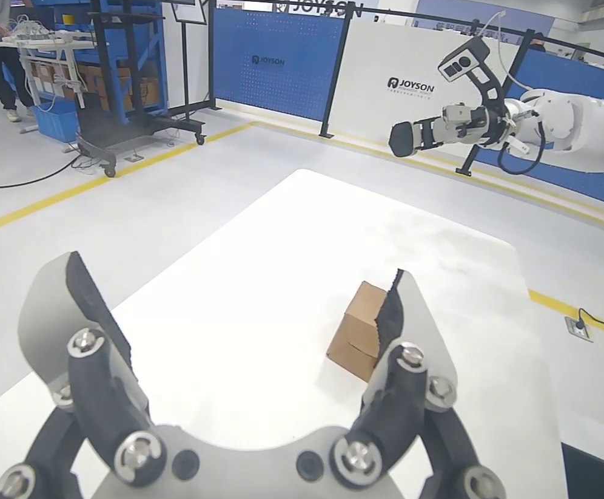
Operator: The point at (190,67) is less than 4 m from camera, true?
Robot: Yes
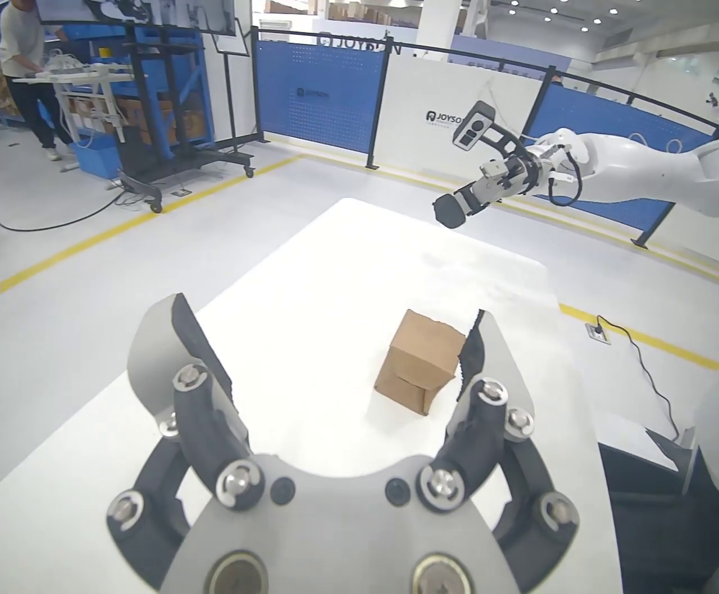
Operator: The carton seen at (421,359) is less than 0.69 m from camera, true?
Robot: Yes
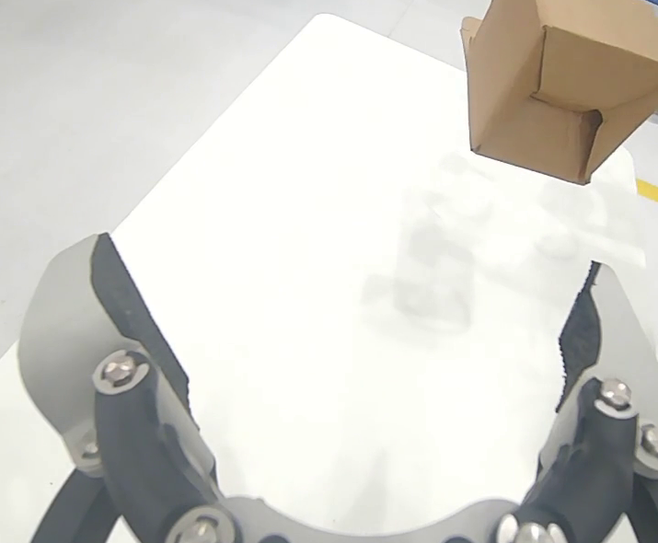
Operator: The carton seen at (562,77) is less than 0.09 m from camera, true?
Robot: No
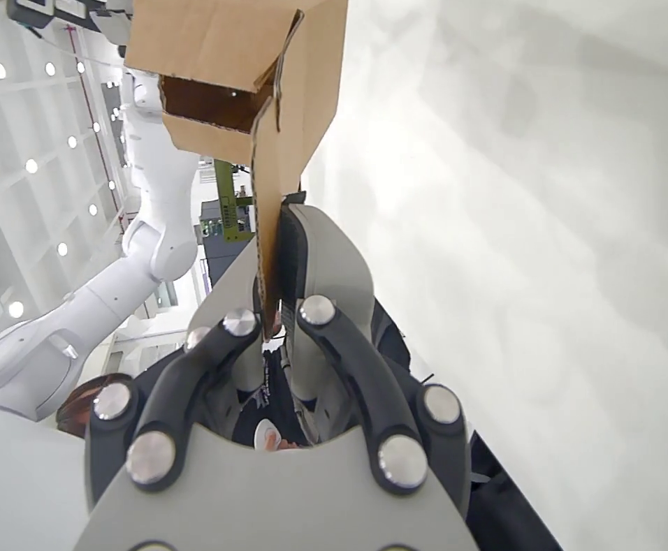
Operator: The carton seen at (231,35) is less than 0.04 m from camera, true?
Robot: No
